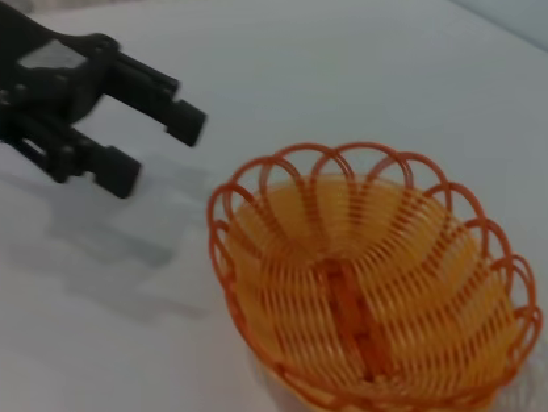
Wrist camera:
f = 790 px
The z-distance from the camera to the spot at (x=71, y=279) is 15.1 inches.
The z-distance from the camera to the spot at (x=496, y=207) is 16.9 inches.
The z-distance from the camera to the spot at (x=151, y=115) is 15.2 inches.
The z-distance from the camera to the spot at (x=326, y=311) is 14.1 inches.
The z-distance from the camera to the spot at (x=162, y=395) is 12.7 inches.
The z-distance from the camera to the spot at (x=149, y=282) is 15.0 inches.
